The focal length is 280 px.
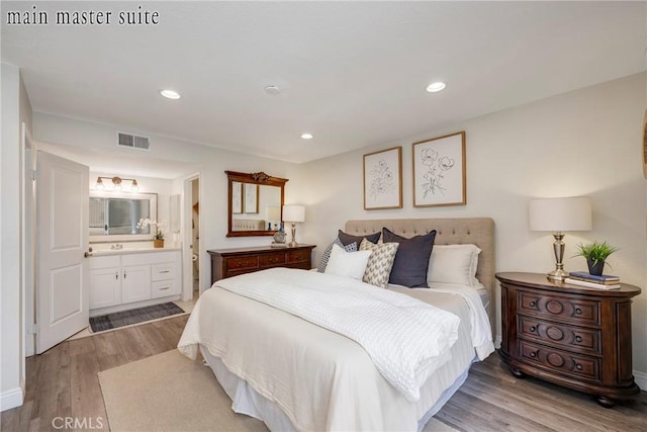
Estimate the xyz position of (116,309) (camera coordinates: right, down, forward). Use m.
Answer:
(-3.00, 1.35, 4.11)

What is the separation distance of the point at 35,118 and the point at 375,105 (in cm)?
333

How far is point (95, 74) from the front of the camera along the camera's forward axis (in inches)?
83.3

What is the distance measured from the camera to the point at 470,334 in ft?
7.13

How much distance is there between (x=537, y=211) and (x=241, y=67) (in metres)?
2.57

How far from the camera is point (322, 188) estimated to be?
477 centimetres

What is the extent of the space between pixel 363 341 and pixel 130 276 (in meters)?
4.13

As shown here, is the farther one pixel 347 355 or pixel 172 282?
pixel 172 282

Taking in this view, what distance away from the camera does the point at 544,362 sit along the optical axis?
84.9 inches

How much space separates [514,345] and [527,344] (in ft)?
0.34

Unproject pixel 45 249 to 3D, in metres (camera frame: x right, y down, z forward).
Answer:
(-2.77, 0.33, 2.82)

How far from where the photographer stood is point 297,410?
1399 mm

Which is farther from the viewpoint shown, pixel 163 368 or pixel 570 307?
pixel 163 368

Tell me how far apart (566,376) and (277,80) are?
3.08 metres

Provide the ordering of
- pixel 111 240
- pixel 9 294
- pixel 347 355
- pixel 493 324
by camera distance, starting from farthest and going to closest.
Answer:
pixel 111 240, pixel 493 324, pixel 9 294, pixel 347 355

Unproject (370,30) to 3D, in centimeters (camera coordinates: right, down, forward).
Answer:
(28, -108, 166)

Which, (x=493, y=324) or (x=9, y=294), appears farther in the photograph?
(x=493, y=324)

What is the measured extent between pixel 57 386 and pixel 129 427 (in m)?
0.97

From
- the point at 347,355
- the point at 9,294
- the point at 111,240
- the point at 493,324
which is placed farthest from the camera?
the point at 111,240

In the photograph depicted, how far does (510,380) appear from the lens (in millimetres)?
2287

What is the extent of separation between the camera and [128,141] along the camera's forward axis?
3312 mm

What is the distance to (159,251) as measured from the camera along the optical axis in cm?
447

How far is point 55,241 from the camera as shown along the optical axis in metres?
2.95
